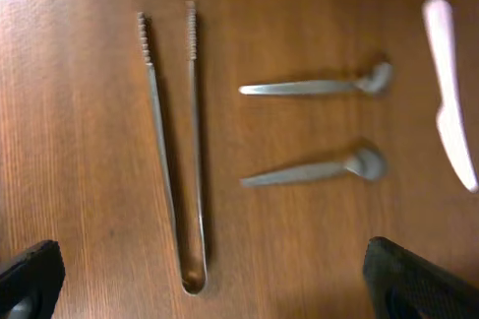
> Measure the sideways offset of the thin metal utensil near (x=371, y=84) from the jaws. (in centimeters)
right 13.7 centimeters
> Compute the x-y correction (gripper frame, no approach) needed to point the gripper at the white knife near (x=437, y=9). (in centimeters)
right 20.3 centimeters, then up 5.5 centimeters
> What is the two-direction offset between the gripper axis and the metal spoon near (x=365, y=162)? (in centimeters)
right 13.2 centimeters, then down 6.7 centimeters
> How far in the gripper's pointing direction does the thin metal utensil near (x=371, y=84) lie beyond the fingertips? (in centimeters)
20.5 centimeters
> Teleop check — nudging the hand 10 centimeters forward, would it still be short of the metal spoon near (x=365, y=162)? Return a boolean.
true
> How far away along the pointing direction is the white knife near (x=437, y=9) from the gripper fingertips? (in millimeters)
245 millimeters
